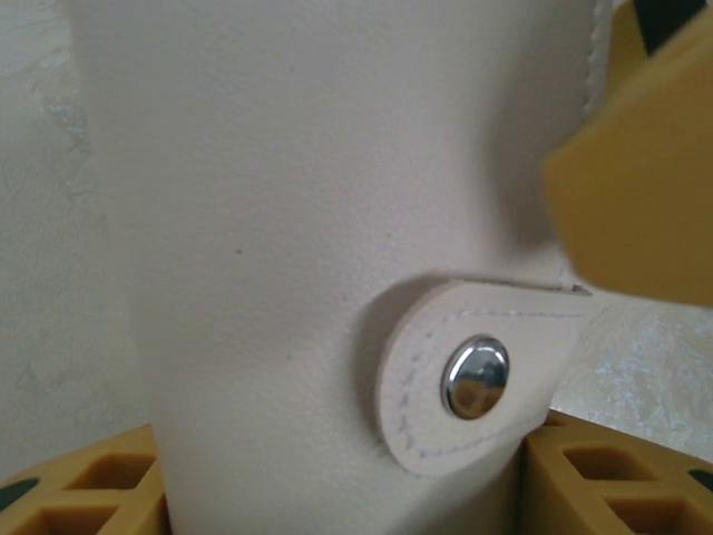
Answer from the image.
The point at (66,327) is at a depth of 20 centimetres.
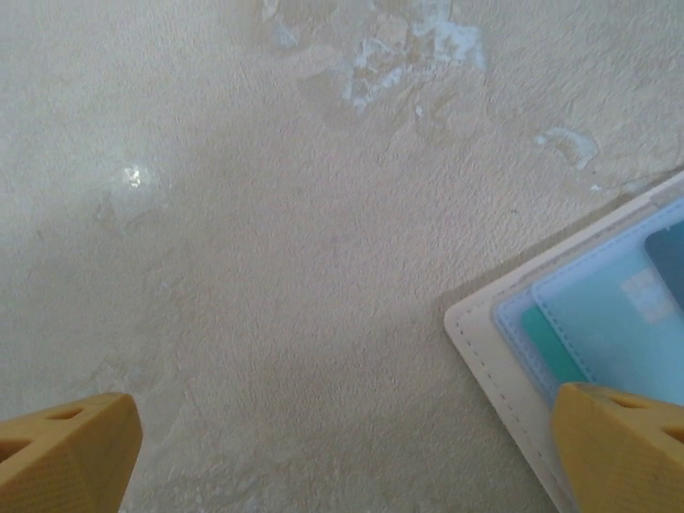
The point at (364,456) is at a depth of 11 centimetres.
